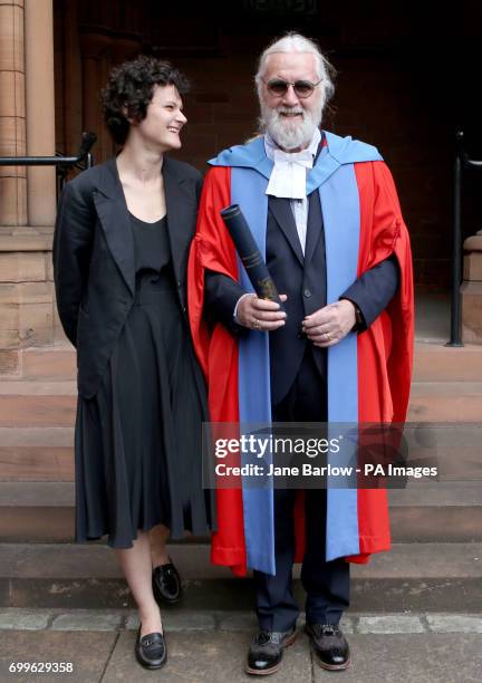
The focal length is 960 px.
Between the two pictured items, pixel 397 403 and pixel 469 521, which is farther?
pixel 469 521

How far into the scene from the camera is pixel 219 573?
12.2 feet

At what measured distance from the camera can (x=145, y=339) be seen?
10.2 feet

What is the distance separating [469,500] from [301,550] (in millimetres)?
998

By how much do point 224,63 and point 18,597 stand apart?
6.19 meters

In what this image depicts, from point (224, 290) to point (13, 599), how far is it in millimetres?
1576

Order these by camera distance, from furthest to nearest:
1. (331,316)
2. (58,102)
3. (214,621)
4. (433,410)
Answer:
1. (58,102)
2. (433,410)
3. (214,621)
4. (331,316)

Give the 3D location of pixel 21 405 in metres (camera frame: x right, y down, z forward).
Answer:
(-1.10, 0.32, 4.82)

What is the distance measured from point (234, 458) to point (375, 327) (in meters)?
0.64

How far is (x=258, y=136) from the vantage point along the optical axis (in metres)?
3.22

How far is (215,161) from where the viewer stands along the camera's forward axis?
125 inches

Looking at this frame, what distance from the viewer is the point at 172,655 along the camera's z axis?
3297 mm

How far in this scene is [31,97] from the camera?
5516mm

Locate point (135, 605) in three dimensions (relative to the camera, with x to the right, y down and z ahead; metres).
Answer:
(-0.40, 1.01, 3.67)

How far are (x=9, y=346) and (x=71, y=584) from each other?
1858mm

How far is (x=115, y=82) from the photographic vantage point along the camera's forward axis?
305 cm

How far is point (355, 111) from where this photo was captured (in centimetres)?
876

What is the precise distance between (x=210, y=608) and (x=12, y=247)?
2.51 m

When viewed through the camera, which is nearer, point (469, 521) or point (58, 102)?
point (469, 521)

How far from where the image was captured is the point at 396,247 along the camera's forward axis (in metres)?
3.06

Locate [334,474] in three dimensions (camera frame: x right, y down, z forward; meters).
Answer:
(0.31, 0.44, 3.15)

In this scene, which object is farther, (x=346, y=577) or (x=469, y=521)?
(x=469, y=521)

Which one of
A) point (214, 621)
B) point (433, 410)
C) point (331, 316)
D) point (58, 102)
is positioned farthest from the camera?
point (58, 102)
